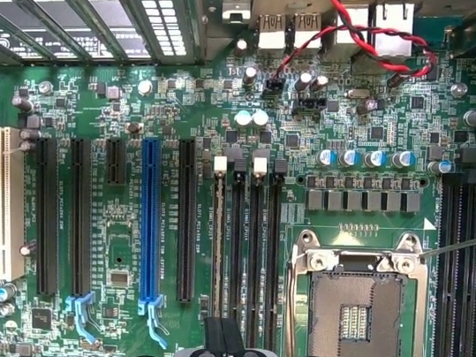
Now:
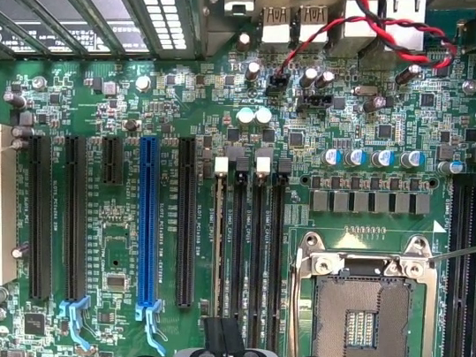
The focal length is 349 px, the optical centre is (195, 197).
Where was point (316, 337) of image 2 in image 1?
[312, 330]
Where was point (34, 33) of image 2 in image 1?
[41, 39]
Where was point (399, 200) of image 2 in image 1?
[391, 198]
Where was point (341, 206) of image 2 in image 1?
[335, 204]
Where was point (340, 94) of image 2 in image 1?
[334, 97]
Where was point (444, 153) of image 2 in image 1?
[434, 153]
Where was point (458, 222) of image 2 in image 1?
[447, 219]
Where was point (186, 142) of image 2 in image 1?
[186, 144]
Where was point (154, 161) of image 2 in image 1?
[155, 162]
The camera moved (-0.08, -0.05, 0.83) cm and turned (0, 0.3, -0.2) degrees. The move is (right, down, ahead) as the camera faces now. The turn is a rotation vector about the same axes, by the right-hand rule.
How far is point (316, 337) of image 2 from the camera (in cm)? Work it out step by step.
Match in image 1: (312, 330)
Lens distortion: small
With the camera's turn undone = (312, 330) rotated by (0, -0.3, 0.2) degrees = (310, 330)
Parallax in y = 330 - 337 = -7 px, too small to triangulate
Depth by eye ~ 19.0 cm
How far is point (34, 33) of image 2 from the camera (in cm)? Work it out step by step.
Match in image 1: (41, 39)
Lens distortion: small
With the camera's turn undone = (41, 39) rotated by (0, -0.3, 0.2) degrees = (39, 38)
Parallax in x = 39 - 34 = 5 px, too small to triangulate
Depth by eye ~ 17.9 cm
